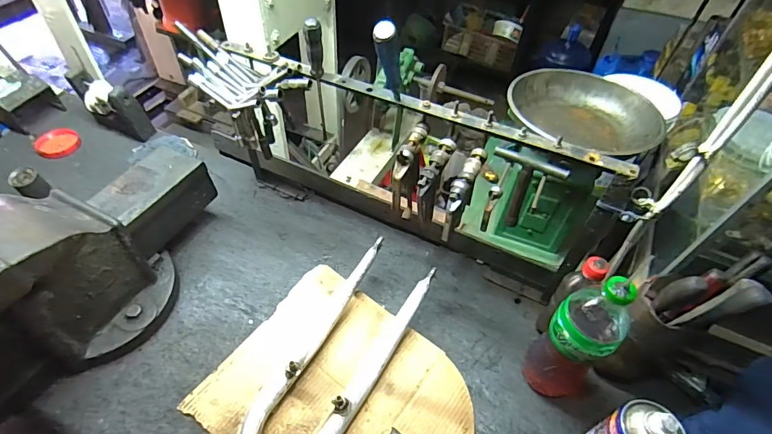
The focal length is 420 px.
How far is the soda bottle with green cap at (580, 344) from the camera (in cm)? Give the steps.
Edges: (631, 282), (531, 388)
Actual size ~ 19.6 cm
Apparent size = sqrt((631 - 531)**2 + (388 - 282)**2) = 146 px
Depth = focal length * actual size / apparent size = 420 * 19.6 / 146 = 56.4 cm
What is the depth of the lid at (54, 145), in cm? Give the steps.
Edges: (35, 151), (79, 135)
Actual size ~ 11.2 cm
Apparent size = sqrt((79 - 35)**2 + (151 - 135)**2) = 47 px
Depth = focal length * actual size / apparent size = 420 * 11.2 / 47 = 100.1 cm
